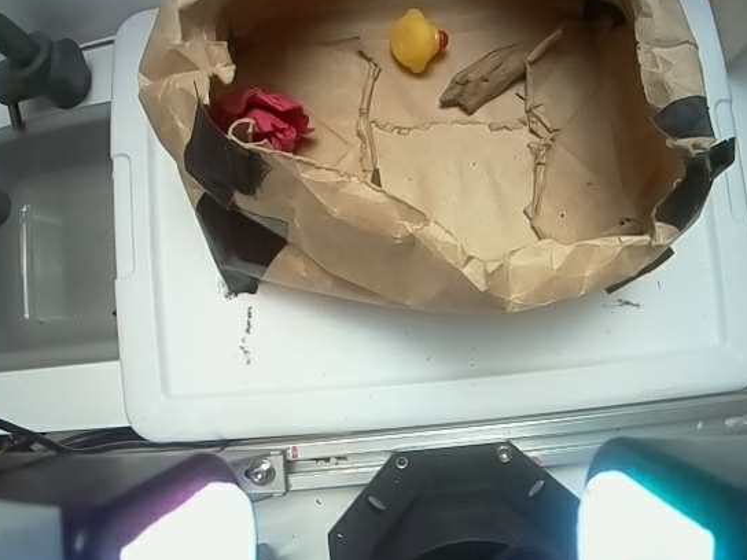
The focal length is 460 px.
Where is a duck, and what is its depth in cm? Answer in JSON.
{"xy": [418, 41], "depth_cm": 27.1}
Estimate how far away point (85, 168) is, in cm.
29.5
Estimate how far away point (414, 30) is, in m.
0.270
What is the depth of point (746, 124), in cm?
27.9
